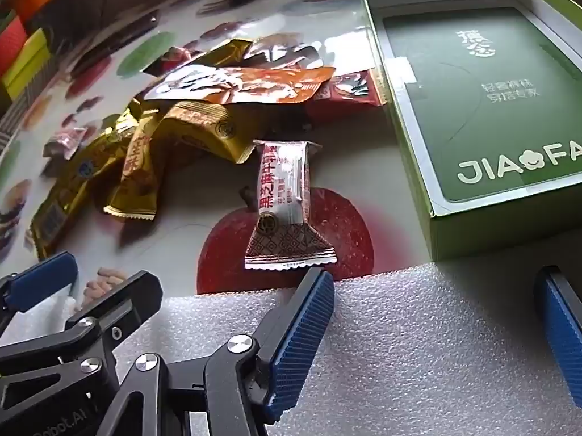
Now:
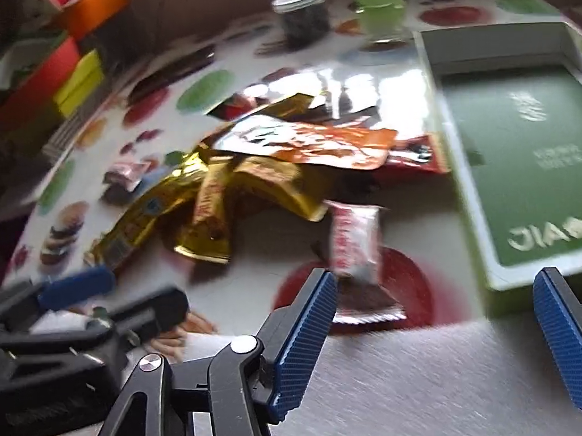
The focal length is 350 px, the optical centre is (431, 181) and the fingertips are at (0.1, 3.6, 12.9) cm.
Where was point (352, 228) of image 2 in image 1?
[278, 164]
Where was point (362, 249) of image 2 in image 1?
[289, 186]
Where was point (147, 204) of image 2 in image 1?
[79, 167]
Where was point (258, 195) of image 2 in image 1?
[187, 143]
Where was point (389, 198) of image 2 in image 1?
[323, 136]
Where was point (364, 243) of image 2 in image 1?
[291, 179]
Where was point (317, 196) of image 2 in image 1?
[246, 138]
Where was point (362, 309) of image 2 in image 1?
[289, 253]
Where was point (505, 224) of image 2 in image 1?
[452, 158]
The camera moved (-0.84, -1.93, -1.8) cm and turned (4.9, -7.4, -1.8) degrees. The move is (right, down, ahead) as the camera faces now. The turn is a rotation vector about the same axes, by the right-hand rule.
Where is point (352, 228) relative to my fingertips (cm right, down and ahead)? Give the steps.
In image 1: (278, 164)
Lens distortion: small
Corrected for the turn = (278, 164) rotated by (-4.9, 7.4, 1.8) degrees = (329, 190)
Parallax in y = 190 - 228 = -38 px
Pixels from centre = 190 - 181 = 9 px
Depth = (focal length * move down - pixels from centre * move ahead) / parallax = (350 * (-1.93) - 9 * (-1.8)) / (-38) = (-675.5 - (-16.2)) / (-38) = -659.3 / (-38) = 17.3 cm
Right of the camera = (x - centre x) * depth / focal length = (352 - 431) * 17.3 / 350 = -3.9 cm
Down from the camera = (y - centre y) * depth / focal length = (228 - 181) * 17.3 / 350 = 2.3 cm
Offset = (right, down, depth) - fingertips = (-3.9, 2.3, 17.3) - (0.1, 3.6, 12.9) = (-4.0, -1.3, 4.4) cm
Between the fingers? no
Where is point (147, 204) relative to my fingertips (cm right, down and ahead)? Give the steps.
In image 1: (79, 167)
Lens distortion: too large to triangulate
Depth by eye ≈ 18.3 cm
Right of the camera ≈ -19.6 cm
Down from the camera ≈ 1.6 cm
Offset = (right, down, depth) - fingertips = (-19.6, 1.6, 18.3) - (0.1, 3.6, 12.9) = (-19.7, -2.0, 5.4) cm
Between the fingers? no
